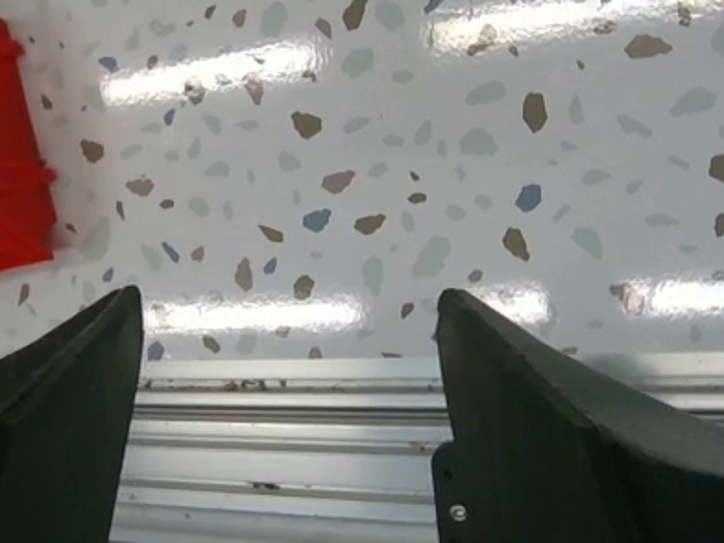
[request] How far does the point at (28,311) sit from the point at (67,434) (centimetres)? Leave out the unit.
[reply] 45.0
[request] How far does the point at (231,301) sit from the point at (534,39) (centimetres)? Leave out the unit.
[reply] 23.6
[request] How far does the point at (233,204) sit from the point at (205,270) (centimetres)? Leave out the unit.
[reply] 4.7
